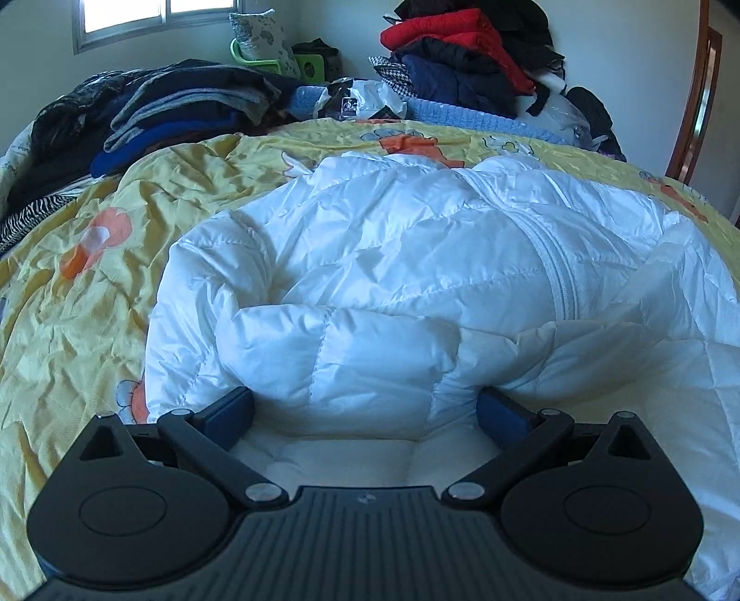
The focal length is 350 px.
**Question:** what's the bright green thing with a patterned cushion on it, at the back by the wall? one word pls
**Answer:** Chair

**Question:** which of the yellow bedspread located at (92, 287) and the spot located at (452, 33) does the camera see from farther away
**Answer:** The spot located at (452, 33).

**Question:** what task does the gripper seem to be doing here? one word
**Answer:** Folding

**Question:** which of the spot at (255, 234) and the white quilted jacket located at (415, 287) does the camera see from farther away
**Answer:** The spot at (255, 234).

**Question:** What's the distance between the yellow bedspread located at (92, 287) and the spot at (255, 234), in m?
**Answer:** 0.15 m.

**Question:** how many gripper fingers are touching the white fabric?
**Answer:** Two gripper fingers are touching it.

